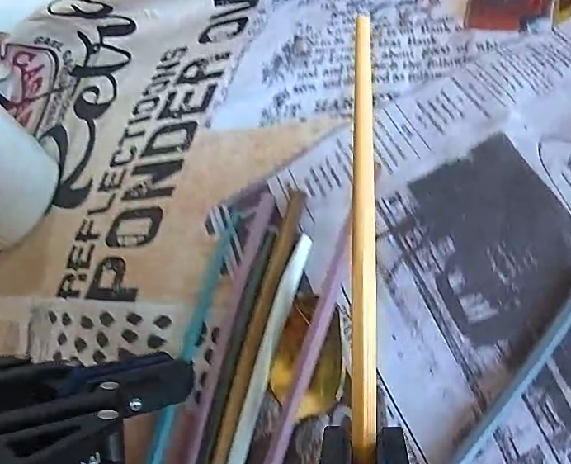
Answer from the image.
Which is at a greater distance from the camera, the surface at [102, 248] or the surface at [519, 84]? surface at [102, 248]
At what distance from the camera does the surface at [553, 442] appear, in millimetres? 149
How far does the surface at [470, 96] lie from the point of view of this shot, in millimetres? 245
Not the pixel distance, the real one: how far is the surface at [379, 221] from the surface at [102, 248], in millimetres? 166
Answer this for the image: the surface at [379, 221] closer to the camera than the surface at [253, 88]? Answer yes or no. Yes.
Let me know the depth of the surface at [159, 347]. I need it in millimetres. 237
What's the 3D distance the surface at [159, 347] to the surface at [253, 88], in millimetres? 168
